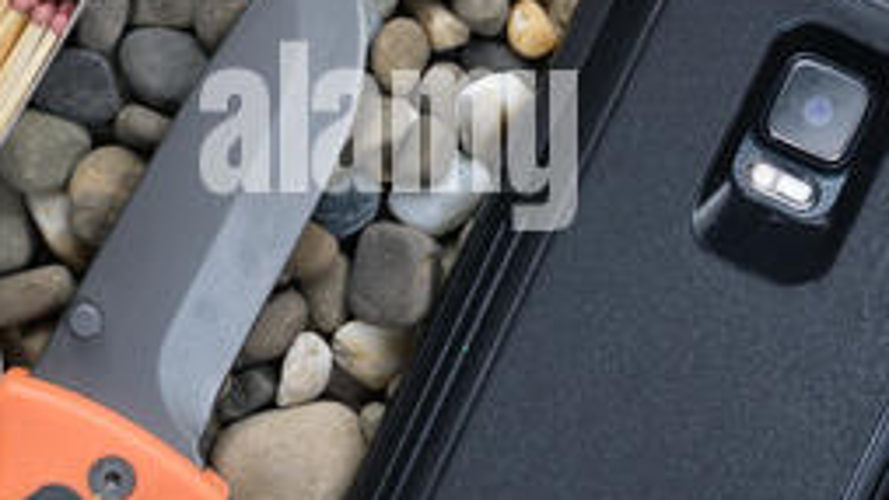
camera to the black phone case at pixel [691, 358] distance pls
The distance between the camera and the black phone case at pixel [691, 358] comes out to 48.7 cm.
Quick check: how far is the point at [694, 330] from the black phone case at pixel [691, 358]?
In the real scene, the point at [694, 330] and the black phone case at pixel [691, 358] are separated by 0.5 cm, point to point.
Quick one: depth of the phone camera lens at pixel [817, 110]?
Measured from the camera, the phone camera lens at pixel [817, 110] is 48.6 cm away.
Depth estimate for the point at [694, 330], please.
From where the picture was taken, the point at [694, 330] is about 48.7 cm away.
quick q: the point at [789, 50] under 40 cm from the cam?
No.
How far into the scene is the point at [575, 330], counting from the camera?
The distance between the lens and the point at [575, 330] is 48.7 cm.
